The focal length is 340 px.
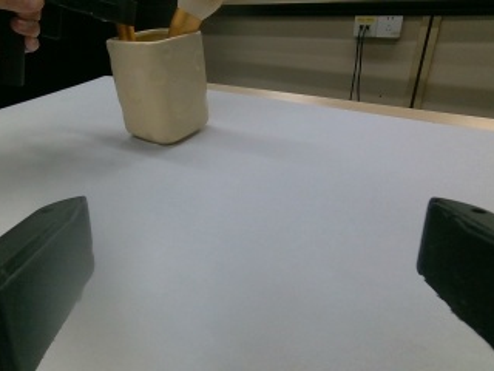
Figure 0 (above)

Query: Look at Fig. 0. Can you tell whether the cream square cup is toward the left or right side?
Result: left
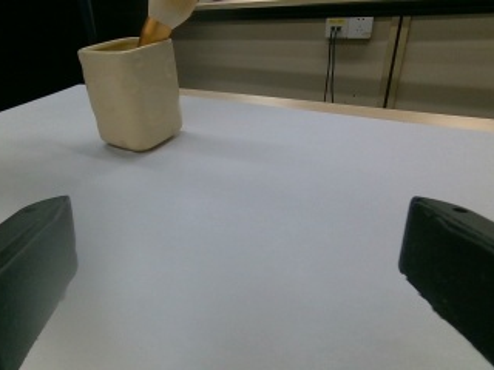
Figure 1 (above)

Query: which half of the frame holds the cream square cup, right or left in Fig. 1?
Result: left
